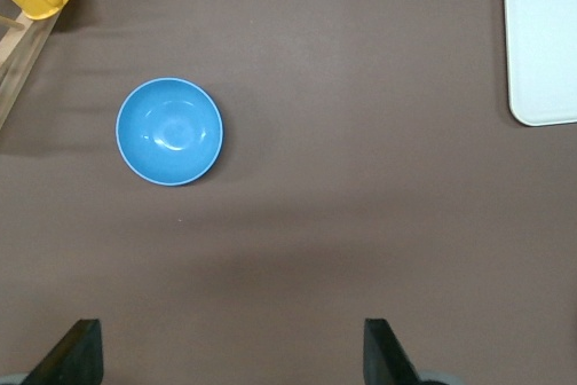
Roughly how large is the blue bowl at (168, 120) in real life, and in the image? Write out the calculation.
True span ≈ 13.8 cm
Edges: (169, 78), (169, 185)
Apparent span = 185 - 78 = 107 px
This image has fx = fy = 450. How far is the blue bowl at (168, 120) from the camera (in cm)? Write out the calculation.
Depth = focal length * true span / apparent span = 450 * 13.8 / 107 = 58.0 cm
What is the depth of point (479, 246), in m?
0.605
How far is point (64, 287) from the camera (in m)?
0.625
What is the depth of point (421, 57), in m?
0.585
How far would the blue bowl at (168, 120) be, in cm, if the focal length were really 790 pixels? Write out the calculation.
Depth = focal length * true span / apparent span = 790 * 13.8 / 107 = 101.9 cm
